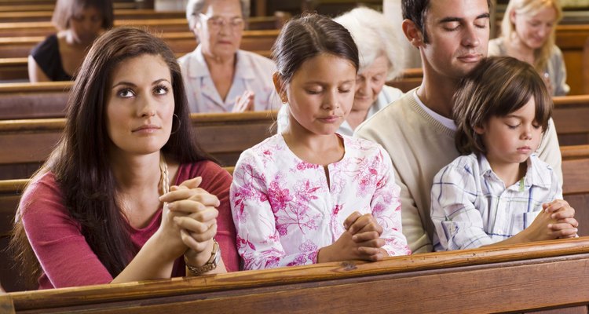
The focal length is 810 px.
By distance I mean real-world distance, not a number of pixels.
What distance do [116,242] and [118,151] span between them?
0.25 meters

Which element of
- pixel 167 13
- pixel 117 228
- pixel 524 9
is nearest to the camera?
pixel 117 228

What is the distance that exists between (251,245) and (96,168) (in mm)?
440

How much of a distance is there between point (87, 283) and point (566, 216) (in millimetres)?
1210

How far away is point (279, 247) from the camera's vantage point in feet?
6.70

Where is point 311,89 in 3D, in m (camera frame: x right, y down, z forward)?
(0.04, -0.17, 2.07)

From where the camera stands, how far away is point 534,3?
5.23 metres

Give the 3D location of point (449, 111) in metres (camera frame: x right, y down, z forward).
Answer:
(0.50, -0.15, 2.62)

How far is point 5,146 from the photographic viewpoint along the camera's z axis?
3.16m

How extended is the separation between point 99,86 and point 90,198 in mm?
277

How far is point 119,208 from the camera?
81.7 inches

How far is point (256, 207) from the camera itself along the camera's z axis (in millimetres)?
2045

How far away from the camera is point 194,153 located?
221 cm

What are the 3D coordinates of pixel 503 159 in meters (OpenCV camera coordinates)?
(0.62, 0.01, 2.42)

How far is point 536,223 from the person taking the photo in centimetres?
214

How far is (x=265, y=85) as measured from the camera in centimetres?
439

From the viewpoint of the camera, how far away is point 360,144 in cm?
223

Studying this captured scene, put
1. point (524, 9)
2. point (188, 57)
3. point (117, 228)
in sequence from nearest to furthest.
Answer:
point (117, 228)
point (188, 57)
point (524, 9)

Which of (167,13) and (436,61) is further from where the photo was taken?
(167,13)

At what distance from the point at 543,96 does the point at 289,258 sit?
93 cm

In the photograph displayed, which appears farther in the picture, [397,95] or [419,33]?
[397,95]

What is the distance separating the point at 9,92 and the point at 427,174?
87.5 inches

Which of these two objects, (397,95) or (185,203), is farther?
(397,95)
